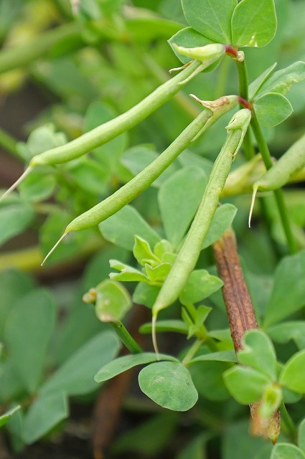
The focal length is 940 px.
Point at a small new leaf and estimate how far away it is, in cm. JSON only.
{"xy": [258, 353], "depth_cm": 9.0}
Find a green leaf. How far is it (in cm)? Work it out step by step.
Pixel: (30, 336)
Edge pixels: (24, 387), (36, 290)
Span in the image = sqrt((36 - 24)^2 + (387 - 290)^2) = 98 px
Real span: about 1.4 cm
Depth = focal length * real span / span in the image = 940 * 1.4 / 98 = 13.4 cm
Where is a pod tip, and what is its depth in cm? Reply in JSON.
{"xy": [252, 205], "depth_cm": 10.1}
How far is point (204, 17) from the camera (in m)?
0.104
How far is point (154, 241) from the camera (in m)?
0.116
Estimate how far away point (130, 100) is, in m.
0.163
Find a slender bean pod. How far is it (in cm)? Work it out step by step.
Pixel: (202, 216)
Edge pixels: (154, 347), (247, 110)
Span in the image = sqrt((247 - 154)^2 + (347 - 110)^2) = 255 px
Real span: about 2.6 cm
Depth = focal length * real span / span in the image = 940 * 2.6 / 255 = 9.6 cm
